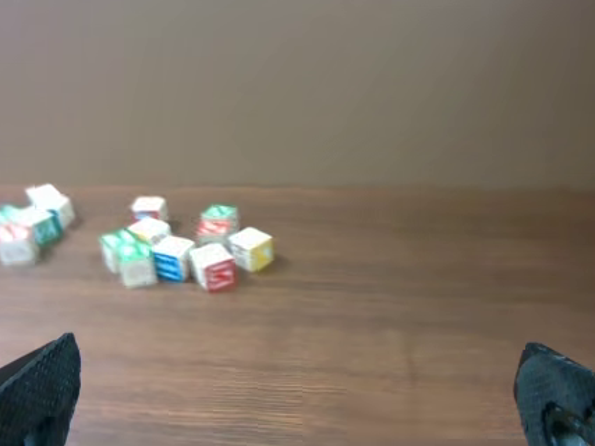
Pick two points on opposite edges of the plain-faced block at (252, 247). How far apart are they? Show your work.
Real span ≈ 4.2 cm
Opposite edges: (244, 230), (263, 268)
Apparent span = √((263 - 244)² + (268 - 230)²) = 42 px
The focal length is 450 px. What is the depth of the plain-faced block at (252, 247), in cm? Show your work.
Distance from the camera = focal length · real span / apparent span = 450 · 4.2 / 42 = 45.0 cm
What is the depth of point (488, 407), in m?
0.304
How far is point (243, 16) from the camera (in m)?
0.549
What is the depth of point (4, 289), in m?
0.430
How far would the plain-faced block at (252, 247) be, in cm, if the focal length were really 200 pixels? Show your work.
Distance from the camera = focal length · real span / apparent span = 200 · 4.2 / 42 = 20.0 cm
